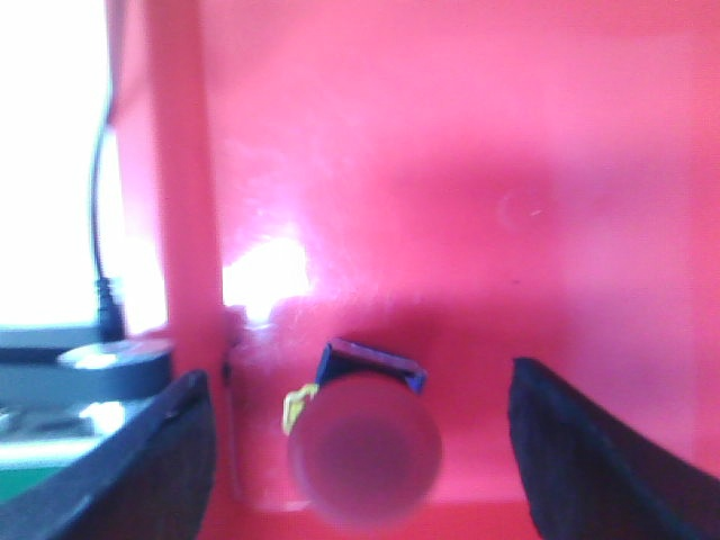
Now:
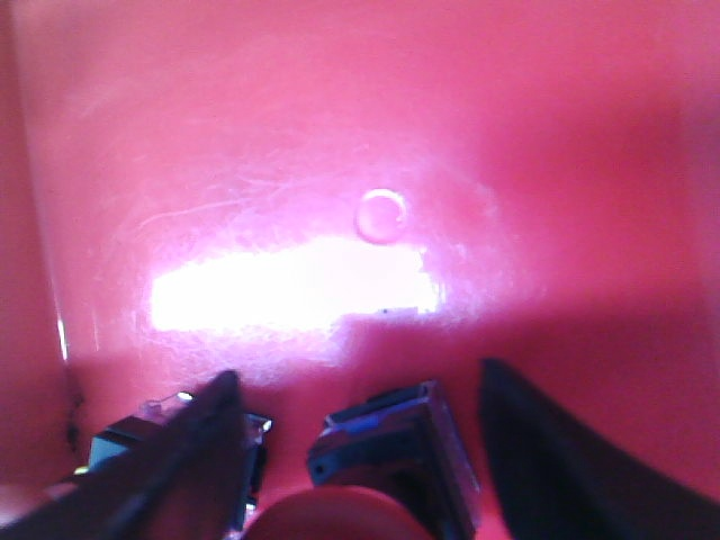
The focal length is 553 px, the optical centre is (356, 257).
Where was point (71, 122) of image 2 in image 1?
[253, 96]
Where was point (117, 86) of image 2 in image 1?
[303, 72]
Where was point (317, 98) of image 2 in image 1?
[480, 111]
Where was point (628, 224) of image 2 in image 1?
[693, 234]
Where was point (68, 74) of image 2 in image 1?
[255, 54]
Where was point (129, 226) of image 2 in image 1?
[301, 194]
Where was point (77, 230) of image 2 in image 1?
[248, 191]
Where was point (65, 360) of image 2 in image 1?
[224, 306]
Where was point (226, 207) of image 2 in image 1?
[392, 188]
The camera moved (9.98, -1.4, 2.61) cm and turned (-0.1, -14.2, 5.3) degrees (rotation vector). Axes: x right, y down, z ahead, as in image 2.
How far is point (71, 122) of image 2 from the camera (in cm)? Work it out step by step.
Same point in image 1: (253, 96)
Lens distortion: small
Without the rotation = (253, 96) rotated by (0.1, 14.2, -5.3) degrees = (377, 102)
Parallax in x = 377 - 71 = 306 px
Pixels from centre = 377 - 356 = 21 px
Depth = (focal length * move right - pixels from centre * move ahead) / parallax = (553 * 9.98 - 21 * 2.61) / 306 = (5518.94 - 54.81) / 306 = 5464.13 / 306 = 17.9 cm
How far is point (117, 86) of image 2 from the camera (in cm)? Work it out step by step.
Same point in image 1: (303, 72)
Lens distortion: small
Without the rotation = (303, 72) rotated by (0.1, 14.2, -5.3) degrees = (424, 70)
Parallax in x = 424 - 117 = 307 px
Pixels from centre = 424 - 356 = 68 px
Depth = (focal length * move right - pixels from centre * move ahead) / parallax = (553 * 9.98 - 68 * 2.61) / 307 = (5518.94 - 177.48) / 307 = 5341.46 / 307 = 17.4 cm
